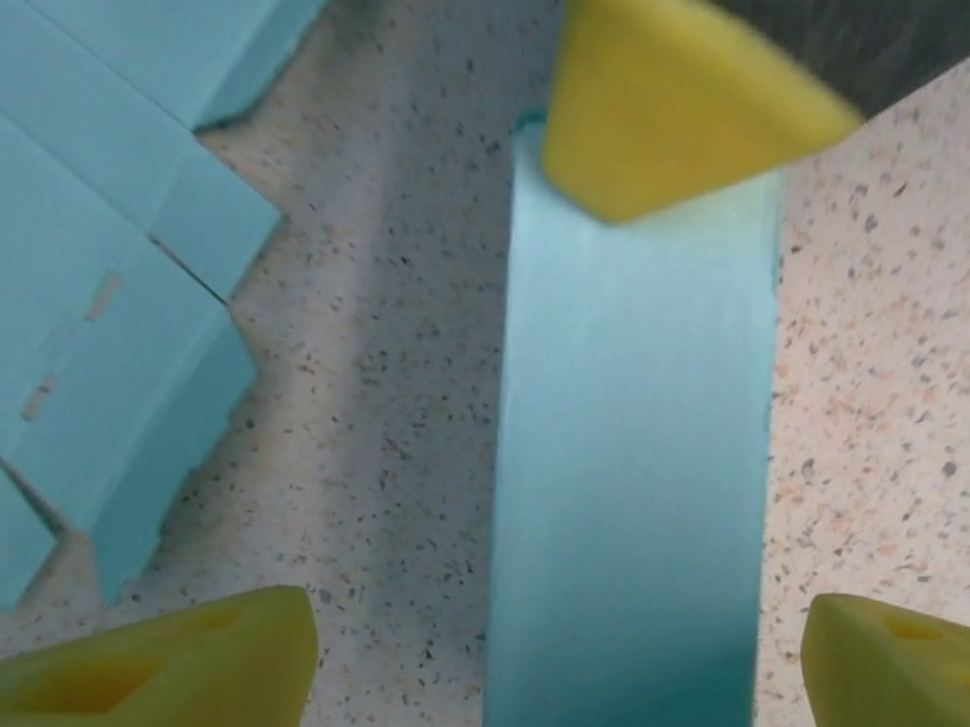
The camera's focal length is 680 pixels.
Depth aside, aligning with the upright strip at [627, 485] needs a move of 1.0 cm to the right and 1.7 cm up.
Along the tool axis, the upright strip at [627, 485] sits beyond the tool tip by 1.0 cm.
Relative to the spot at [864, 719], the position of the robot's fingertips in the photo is higher.
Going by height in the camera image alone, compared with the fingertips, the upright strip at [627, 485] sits higher.
